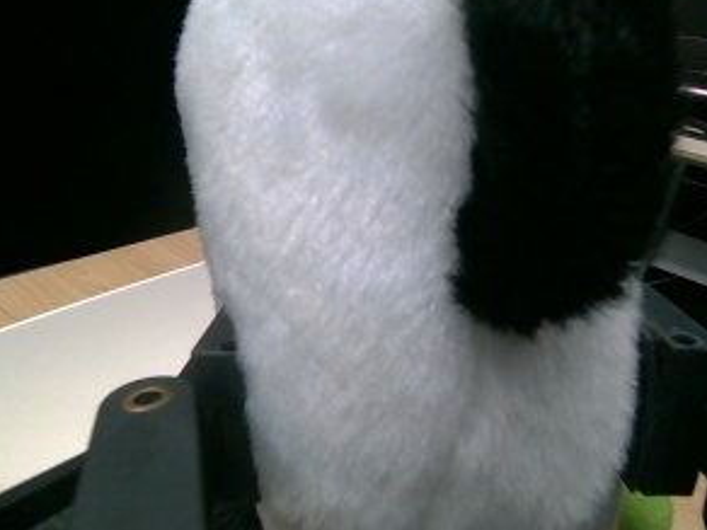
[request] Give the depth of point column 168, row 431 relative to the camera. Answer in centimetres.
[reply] It's 6.3 cm away.
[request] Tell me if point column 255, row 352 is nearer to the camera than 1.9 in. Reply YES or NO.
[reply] NO
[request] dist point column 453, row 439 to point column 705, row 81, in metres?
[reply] About 1.879 m.
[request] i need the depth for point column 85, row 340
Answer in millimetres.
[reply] I'd say 339 mm.
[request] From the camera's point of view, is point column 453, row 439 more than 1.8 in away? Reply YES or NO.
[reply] YES
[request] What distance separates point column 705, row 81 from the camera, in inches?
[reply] About 59.3 in from the camera.
